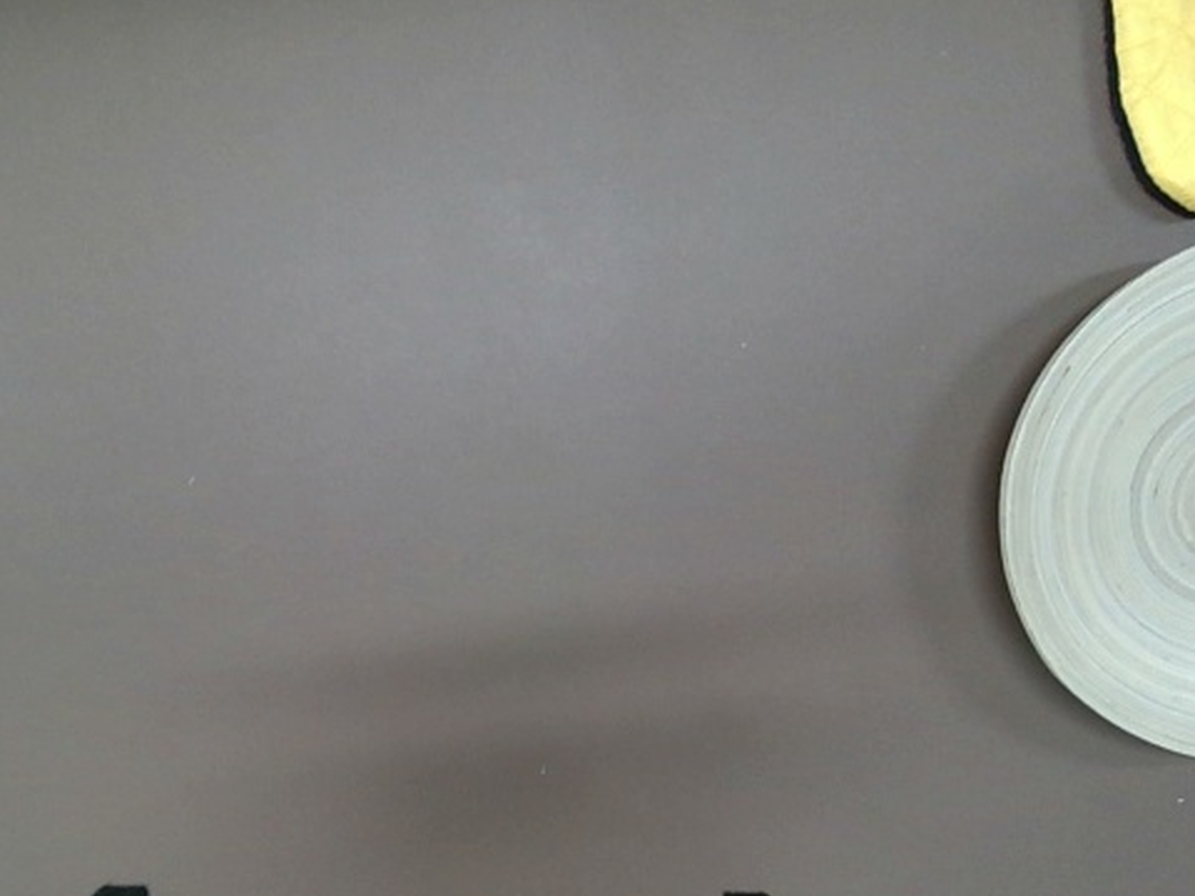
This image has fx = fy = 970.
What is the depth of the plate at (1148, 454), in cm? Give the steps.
Real span ≈ 26.4 cm
Edge pixels: (1145, 272), (1145, 737)
Span in pixels = 737 − 272 = 465 px
Depth = focal length × real span ÷ span in pixels = 970 × 26.4 ÷ 465 = 55.1 cm
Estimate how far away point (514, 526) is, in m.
0.57
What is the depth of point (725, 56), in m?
0.53
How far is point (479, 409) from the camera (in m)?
0.56
